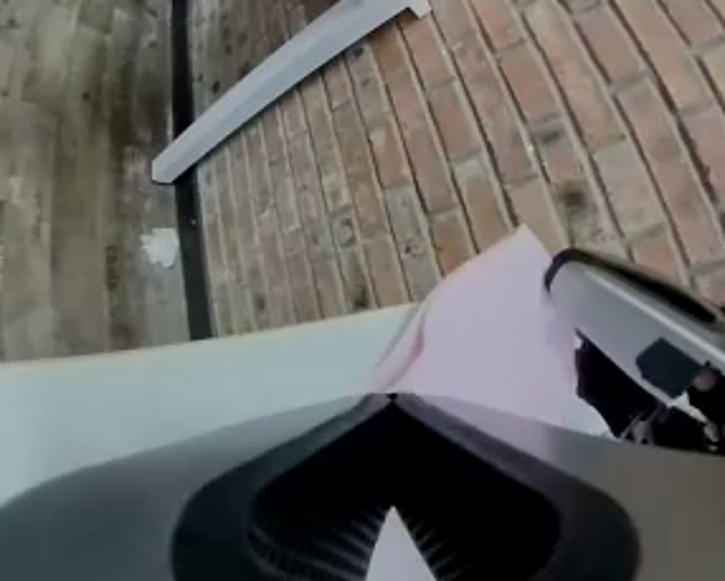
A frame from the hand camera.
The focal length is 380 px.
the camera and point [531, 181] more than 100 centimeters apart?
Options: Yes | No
No
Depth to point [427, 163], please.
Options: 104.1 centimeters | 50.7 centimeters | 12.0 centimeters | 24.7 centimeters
50.7 centimeters
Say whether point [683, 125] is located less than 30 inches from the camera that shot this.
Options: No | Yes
Yes
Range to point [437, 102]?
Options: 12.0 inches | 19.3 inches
19.3 inches
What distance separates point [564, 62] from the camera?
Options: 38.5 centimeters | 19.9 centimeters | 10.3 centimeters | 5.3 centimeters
38.5 centimeters
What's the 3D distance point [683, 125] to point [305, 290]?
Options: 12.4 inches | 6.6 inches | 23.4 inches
23.4 inches
